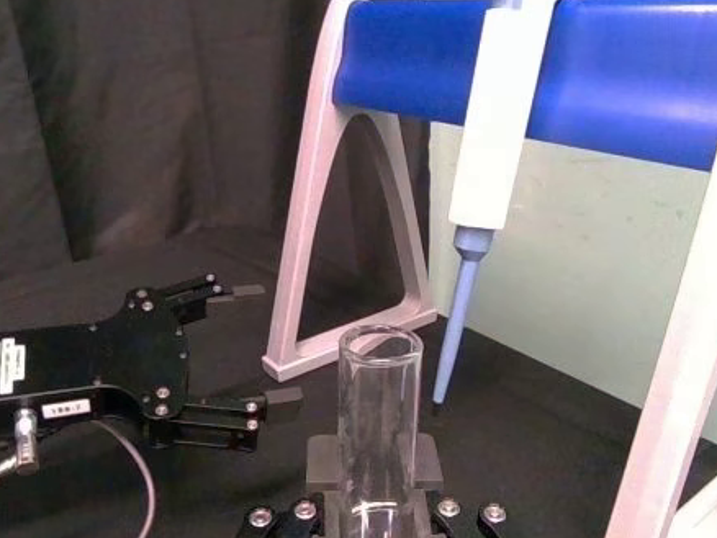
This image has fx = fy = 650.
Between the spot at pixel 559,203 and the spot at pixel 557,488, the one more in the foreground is the spot at pixel 557,488.
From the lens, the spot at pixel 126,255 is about 73.6 cm away.
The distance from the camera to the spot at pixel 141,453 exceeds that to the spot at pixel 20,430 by 13.8 cm.
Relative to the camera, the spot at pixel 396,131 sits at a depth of 49.5 cm.
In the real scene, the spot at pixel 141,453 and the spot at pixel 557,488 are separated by 26.4 cm, point to point.
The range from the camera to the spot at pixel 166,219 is 78.2 cm.
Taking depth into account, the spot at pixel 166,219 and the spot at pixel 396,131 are 39.5 cm apart.
